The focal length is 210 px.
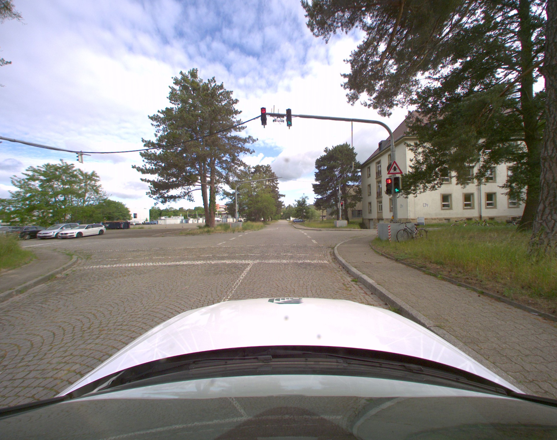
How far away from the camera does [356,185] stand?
46.3 meters

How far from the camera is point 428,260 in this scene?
5.92 m

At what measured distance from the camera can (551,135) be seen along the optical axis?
4189 millimetres

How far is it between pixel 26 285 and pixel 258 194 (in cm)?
5118

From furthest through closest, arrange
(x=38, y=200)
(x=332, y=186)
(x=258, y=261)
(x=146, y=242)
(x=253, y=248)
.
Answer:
(x=332, y=186) > (x=38, y=200) > (x=146, y=242) > (x=253, y=248) > (x=258, y=261)

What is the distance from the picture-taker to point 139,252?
11.1 m

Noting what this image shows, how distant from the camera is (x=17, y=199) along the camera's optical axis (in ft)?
90.5

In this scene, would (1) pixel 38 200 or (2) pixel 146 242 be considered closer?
(2) pixel 146 242

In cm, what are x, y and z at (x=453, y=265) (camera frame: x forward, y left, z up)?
(513, -422, -114)

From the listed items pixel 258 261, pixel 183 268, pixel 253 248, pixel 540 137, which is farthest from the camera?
pixel 253 248

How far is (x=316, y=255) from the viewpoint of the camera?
8.97 metres

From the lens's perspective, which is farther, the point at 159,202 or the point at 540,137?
the point at 159,202

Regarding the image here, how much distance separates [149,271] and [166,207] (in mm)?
25889

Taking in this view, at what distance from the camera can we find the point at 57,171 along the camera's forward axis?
96.0ft

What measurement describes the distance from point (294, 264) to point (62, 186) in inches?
1584

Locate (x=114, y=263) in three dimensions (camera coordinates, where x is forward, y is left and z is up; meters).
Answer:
(8.32, 6.69, -1.76)

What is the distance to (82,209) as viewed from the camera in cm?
2982

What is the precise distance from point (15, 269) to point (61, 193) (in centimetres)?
3014

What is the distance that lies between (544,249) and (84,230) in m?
33.7

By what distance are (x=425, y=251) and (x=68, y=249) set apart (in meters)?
19.3

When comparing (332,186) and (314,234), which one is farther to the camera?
(332,186)

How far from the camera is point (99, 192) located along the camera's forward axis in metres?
33.2

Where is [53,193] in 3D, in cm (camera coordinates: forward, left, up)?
(2847, 3125, 342)
